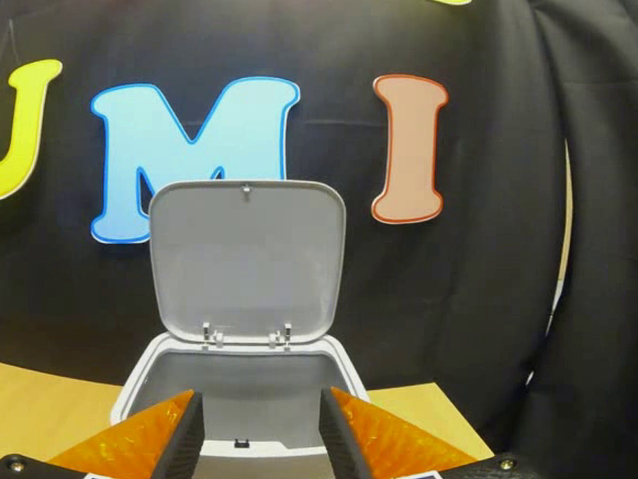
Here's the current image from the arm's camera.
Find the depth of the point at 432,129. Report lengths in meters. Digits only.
0.593

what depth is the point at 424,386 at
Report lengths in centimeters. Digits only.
71.2

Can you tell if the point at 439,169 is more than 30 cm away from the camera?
yep

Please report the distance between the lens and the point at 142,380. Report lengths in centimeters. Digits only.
27.1

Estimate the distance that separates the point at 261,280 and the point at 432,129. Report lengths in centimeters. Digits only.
45.4

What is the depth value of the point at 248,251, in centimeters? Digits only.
33.9

